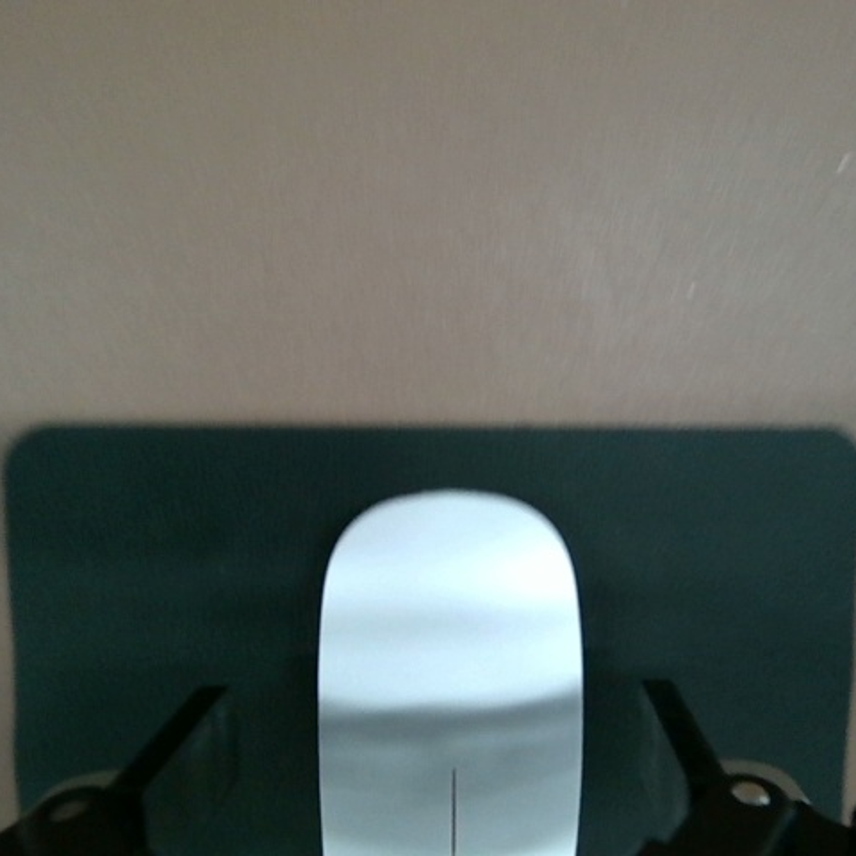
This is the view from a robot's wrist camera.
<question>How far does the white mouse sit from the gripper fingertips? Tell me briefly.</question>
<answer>0.5in, roughly.</answer>
